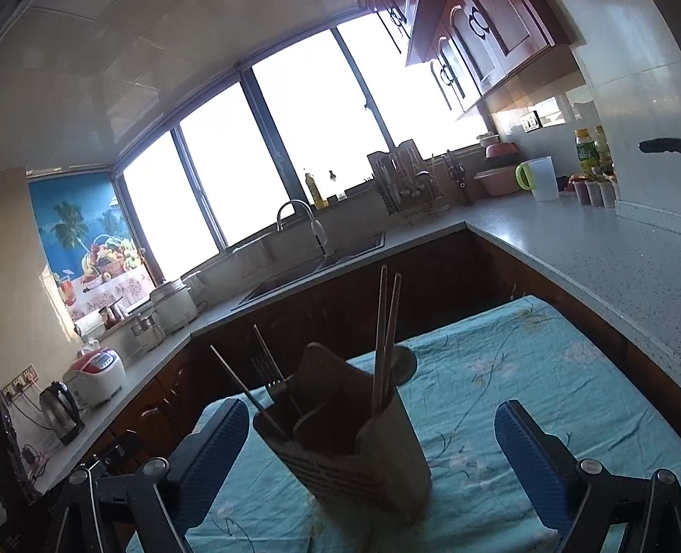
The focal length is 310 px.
> Which is nearer to us in this shot, the spot at pixel 419,410 or the spot at pixel 165,280?
the spot at pixel 419,410
> Of the spot at pixel 110,420 and the spot at pixel 381,401, which is a longer way from the camera?
the spot at pixel 110,420
> i need the depth for the spot at pixel 516,219
Report lengths in millimeters.
approx. 880 millimetres
